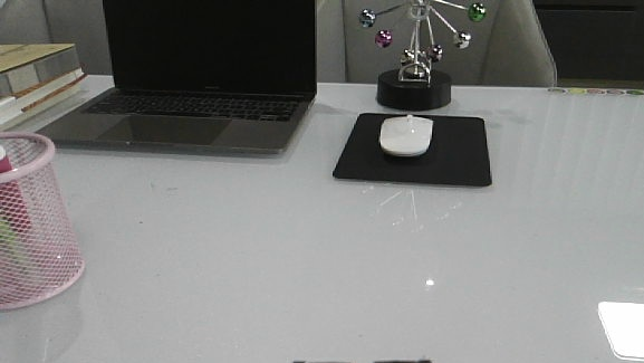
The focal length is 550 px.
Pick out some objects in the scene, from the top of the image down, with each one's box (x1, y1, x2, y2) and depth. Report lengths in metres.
- laptop: [40, 0, 317, 153], 0.794 m
- ornament stand with colorful balls: [359, 0, 487, 111], 0.748 m
- gray chair: [318, 0, 557, 87], 0.921 m
- book: [0, 44, 81, 97], 0.700 m
- book: [0, 68, 86, 131], 0.725 m
- black mouse pad: [333, 114, 492, 187], 0.616 m
- white computer mouse: [379, 115, 433, 156], 0.612 m
- pink mesh basket: [0, 133, 85, 309], 0.387 m

